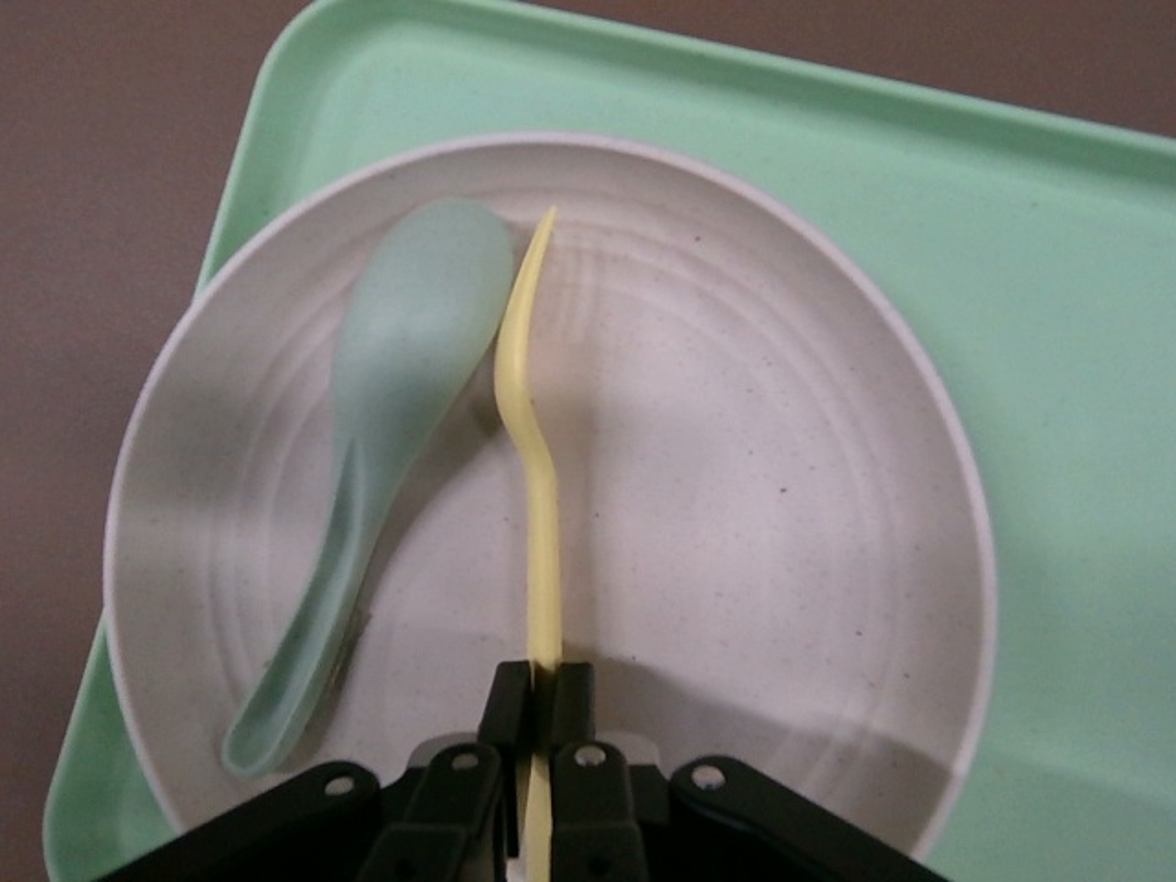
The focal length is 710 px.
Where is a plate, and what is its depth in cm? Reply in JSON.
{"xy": [781, 583], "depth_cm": 16.4}
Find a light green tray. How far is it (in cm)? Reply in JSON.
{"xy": [1015, 230], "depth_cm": 16.0}
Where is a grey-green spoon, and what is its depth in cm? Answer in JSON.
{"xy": [427, 304], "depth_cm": 15.1}
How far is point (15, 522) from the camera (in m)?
0.21
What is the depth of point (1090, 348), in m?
0.16
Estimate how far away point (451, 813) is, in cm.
10.2
